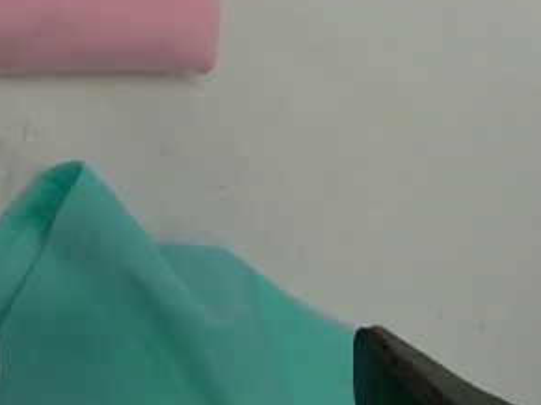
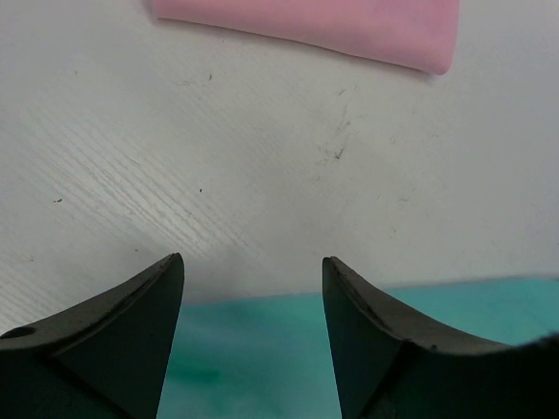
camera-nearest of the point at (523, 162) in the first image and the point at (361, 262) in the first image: The point at (361, 262) in the first image
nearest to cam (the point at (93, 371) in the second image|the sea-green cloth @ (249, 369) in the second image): The point at (93, 371) in the second image
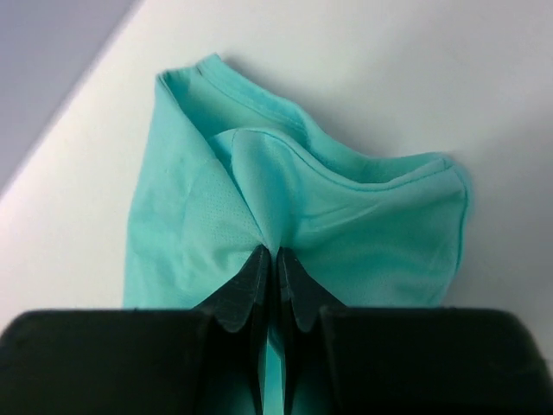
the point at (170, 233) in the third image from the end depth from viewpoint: 26 cm
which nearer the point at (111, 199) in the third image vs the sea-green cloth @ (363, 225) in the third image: The sea-green cloth @ (363, 225) in the third image
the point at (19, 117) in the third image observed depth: 28 cm
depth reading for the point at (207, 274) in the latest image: 16 cm
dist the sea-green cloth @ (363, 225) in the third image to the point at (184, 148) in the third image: 9 cm
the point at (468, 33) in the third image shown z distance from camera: 15 cm
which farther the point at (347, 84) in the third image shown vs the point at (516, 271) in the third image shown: The point at (347, 84) in the third image shown
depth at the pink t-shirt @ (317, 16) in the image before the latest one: 23 cm
